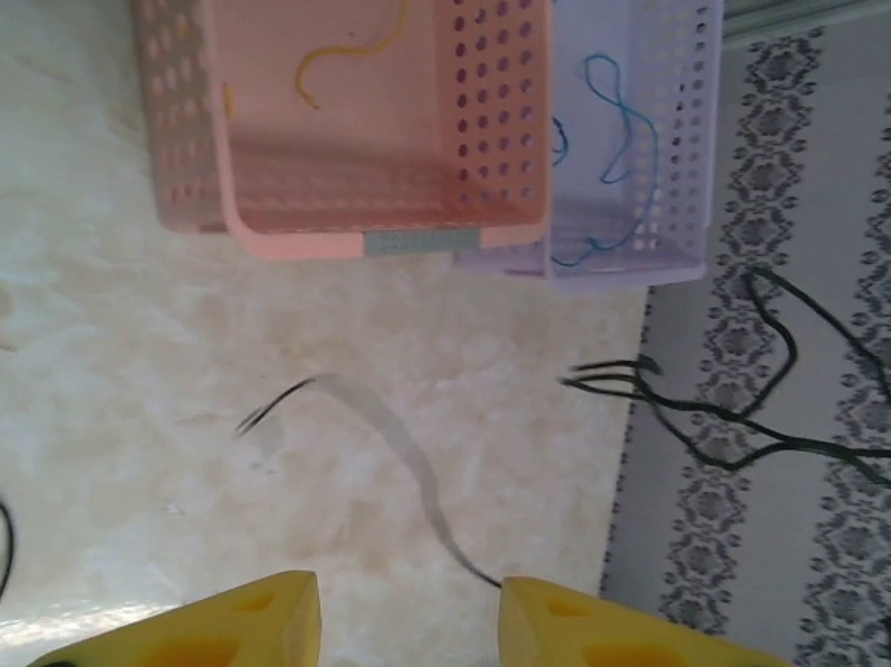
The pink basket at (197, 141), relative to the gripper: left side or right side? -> left
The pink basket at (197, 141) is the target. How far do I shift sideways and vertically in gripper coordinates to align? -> 3.2 inches to the left, then 2.0 inches up.
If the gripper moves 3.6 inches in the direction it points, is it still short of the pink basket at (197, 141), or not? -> Yes.
